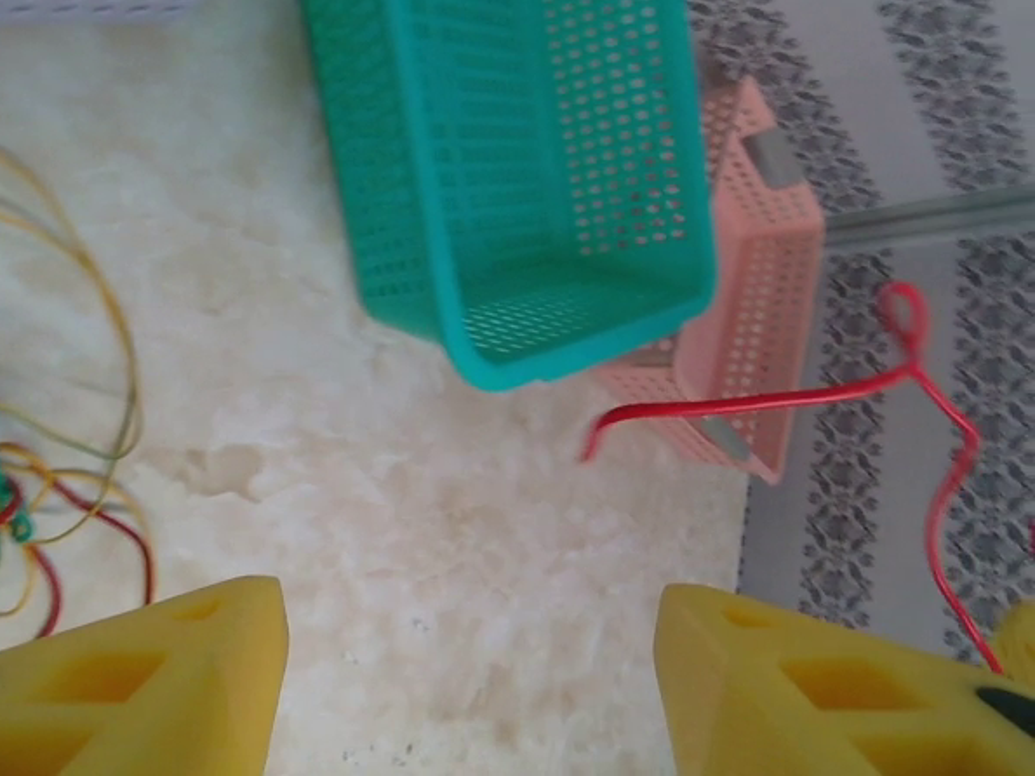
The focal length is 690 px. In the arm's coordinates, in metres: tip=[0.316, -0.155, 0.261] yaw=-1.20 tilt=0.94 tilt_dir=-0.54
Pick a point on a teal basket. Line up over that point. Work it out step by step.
Teal basket: at (507, 80)
Going straight down, the gripper lands at: (13, 479)
Gap right in the picture ~ 0.282 m
Gap up in the picture ~ 0.253 m
Picture right, in the arm's axes = (cos(yaw), sin(yaw)) = (cos(-1.20), sin(-1.20)) = (0.362, -0.932)
Picture up, in the arm's axes = (-sin(yaw), cos(yaw)) = (0.932, 0.362)
Move = gap right * picture right + gap up * picture up = 0.282 * (0.362, -0.932) + 0.253 * (0.932, 0.362) = (0.338, -0.171) m
Target = tip + move = (0.316, -0.155) + (0.338, -0.171) = (0.654, -0.326) m
Distance to move = sqrt(0.338**2 + (-0.171)**2) = 0.379 m
Already lined up (within 0.02 m)? 0.379 >= 0.02, so no
